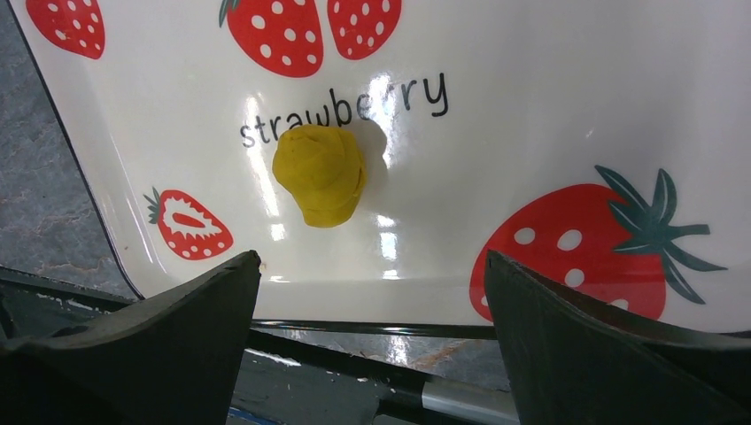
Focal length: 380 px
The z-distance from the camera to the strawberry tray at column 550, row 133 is one hundred forty-two millimetres.
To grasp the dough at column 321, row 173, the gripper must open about thirty-five millimetres.
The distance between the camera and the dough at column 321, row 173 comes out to one hundred forty-nine millimetres.
